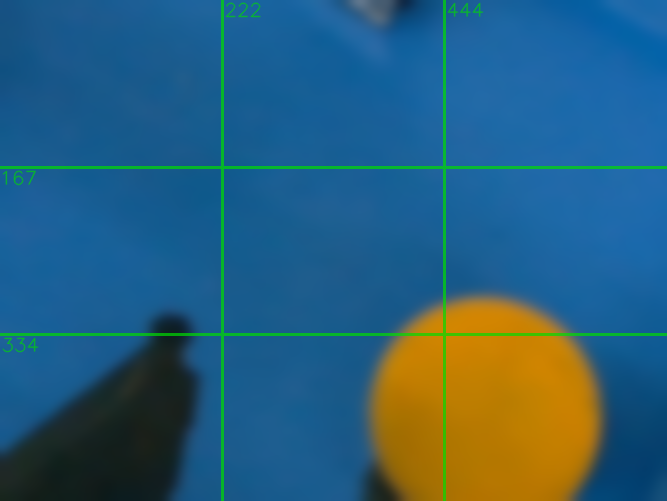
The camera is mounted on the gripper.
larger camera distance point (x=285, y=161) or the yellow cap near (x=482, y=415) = point (x=285, y=161)
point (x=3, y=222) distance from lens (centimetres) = 23.7
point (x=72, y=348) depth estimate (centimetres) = 22.5
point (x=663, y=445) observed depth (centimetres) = 21.3
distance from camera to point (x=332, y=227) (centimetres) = 23.6
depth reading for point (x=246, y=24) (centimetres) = 26.0
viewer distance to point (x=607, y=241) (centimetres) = 23.3
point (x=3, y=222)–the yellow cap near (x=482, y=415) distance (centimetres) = 15.0
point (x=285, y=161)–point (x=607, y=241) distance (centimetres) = 9.2
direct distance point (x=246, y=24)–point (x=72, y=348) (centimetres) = 10.3
